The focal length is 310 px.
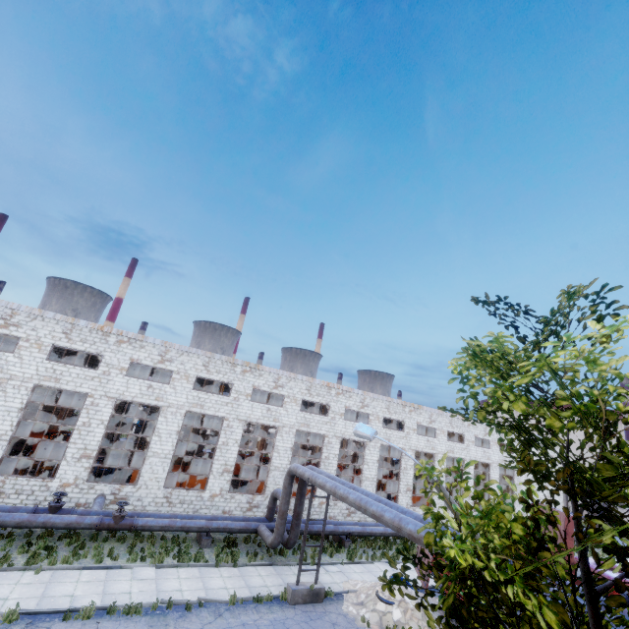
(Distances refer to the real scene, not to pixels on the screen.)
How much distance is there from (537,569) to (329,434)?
84.4 ft

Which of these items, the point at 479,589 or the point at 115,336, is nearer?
the point at 479,589

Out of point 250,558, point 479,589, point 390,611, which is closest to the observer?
point 479,589

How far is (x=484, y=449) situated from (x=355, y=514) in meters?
18.6

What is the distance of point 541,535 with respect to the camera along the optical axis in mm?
4250

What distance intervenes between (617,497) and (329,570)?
1982 centimetres

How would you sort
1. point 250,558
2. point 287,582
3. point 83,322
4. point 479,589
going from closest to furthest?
point 479,589
point 287,582
point 250,558
point 83,322

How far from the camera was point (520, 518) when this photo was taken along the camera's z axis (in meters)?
3.53

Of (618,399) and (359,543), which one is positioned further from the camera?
(359,543)

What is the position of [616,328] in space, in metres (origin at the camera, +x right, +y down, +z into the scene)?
(3.11, 0.15, 3.24)

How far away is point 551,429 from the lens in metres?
4.23

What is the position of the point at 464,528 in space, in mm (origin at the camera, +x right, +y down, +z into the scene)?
(1508, 2151, 3164)

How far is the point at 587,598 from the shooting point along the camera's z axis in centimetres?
333

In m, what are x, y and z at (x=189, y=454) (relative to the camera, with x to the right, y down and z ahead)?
(-15.31, 17.12, 38.44)

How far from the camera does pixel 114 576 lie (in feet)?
44.9

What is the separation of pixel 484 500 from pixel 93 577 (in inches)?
686

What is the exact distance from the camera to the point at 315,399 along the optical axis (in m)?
27.8

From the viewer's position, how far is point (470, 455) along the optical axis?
35.2 metres

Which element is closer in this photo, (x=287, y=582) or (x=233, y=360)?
(x=287, y=582)

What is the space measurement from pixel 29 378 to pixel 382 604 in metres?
23.0

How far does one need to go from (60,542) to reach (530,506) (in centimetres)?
2140

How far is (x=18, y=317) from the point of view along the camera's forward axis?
768 inches

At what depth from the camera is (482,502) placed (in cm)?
359
